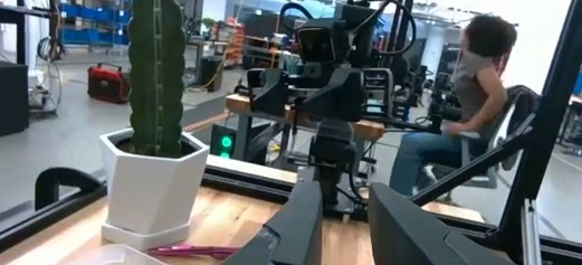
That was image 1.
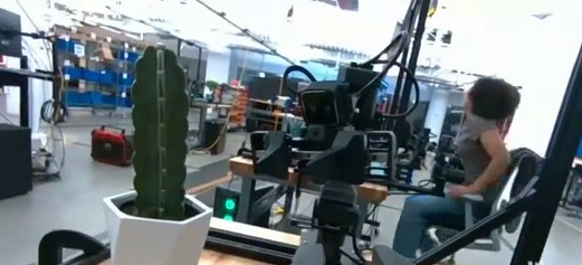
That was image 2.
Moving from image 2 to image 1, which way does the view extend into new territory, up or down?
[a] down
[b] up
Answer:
a
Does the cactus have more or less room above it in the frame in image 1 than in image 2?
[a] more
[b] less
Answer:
b
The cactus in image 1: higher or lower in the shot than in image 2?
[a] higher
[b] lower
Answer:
a
